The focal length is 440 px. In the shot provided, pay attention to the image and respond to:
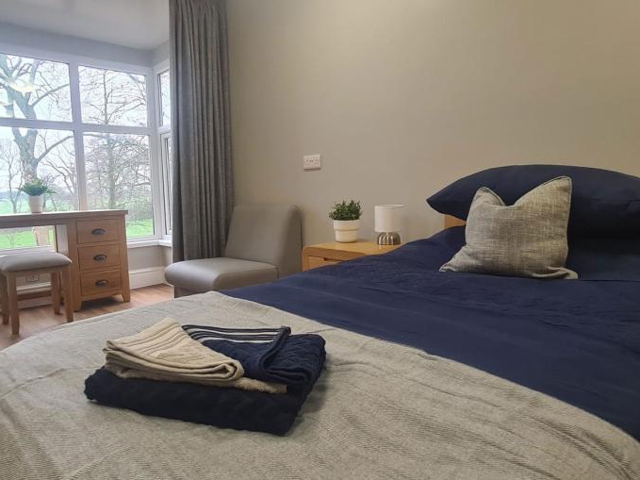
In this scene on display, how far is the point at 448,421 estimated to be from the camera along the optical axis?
0.64m

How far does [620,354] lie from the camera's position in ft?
2.81

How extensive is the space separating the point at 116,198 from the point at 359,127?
2.91 metres

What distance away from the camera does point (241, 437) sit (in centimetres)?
64

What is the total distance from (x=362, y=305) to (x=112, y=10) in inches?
144

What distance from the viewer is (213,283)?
9.10 ft

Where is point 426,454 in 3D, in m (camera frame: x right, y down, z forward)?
(0.14, 0.28, 0.58)

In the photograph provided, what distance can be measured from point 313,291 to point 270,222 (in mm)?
2028

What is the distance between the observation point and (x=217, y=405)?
681 mm

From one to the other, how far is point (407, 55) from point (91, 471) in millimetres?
2571

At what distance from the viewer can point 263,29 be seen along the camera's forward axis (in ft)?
11.5

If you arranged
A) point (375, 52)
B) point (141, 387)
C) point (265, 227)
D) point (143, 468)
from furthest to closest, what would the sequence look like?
point (265, 227) > point (375, 52) > point (141, 387) > point (143, 468)

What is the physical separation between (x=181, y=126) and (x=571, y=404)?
11.5ft

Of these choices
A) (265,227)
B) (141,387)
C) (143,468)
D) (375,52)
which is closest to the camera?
(143,468)

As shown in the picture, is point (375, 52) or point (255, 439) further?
point (375, 52)

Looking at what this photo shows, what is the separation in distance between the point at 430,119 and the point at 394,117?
26 centimetres

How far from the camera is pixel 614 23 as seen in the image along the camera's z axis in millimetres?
1855

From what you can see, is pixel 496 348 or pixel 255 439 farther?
pixel 496 348

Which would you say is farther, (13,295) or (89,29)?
(89,29)

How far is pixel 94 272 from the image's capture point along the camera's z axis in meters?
3.77

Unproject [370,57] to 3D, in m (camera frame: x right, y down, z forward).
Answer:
(0.32, -1.16, 2.79)

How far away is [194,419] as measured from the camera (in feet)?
2.23

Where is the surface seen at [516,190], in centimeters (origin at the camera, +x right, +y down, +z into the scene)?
(79, -20, 177)
